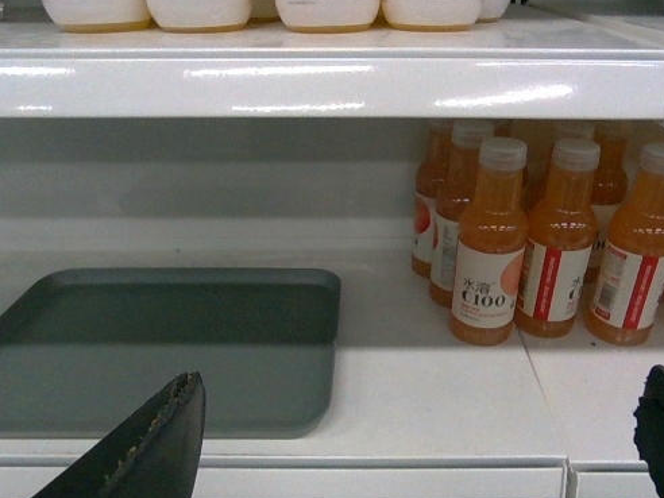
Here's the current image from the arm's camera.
Which one is closer to the lens, point (433,100) or point (532,446), in this image?
[A] point (433,100)
[B] point (532,446)
Answer: [A] point (433,100)
How much distance separates the camera from the shelf at pixel (424,390)?
[A] 936 mm
[B] 466 mm
[C] 1880 mm
Answer: [B] 466 mm
What is the distance between the camera and point (562,153)?
[A] 468 mm
[B] 993 mm
Answer: [A] 468 mm
